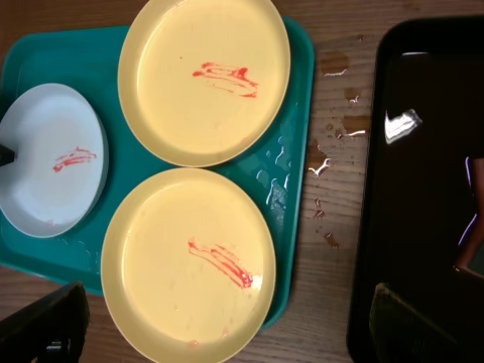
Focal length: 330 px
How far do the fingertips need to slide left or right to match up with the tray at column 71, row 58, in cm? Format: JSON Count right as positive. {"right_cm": -20.2}
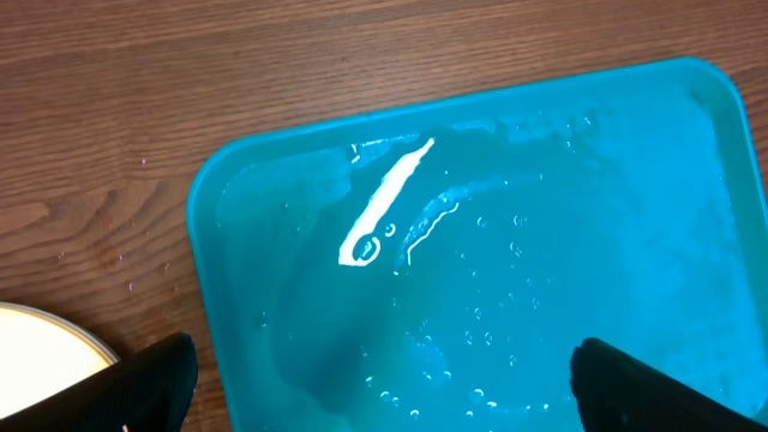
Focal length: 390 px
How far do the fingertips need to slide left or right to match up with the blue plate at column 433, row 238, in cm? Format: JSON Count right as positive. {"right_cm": 3.4}
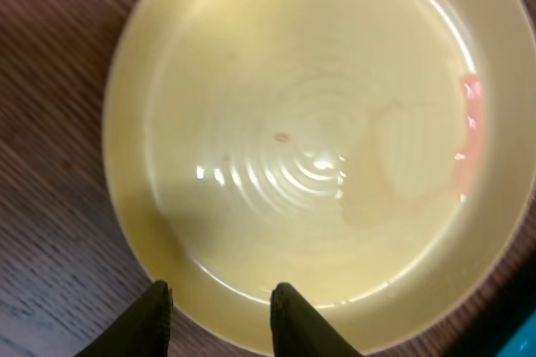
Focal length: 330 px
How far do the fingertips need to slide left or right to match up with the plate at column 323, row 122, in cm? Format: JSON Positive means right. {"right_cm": 4.6}
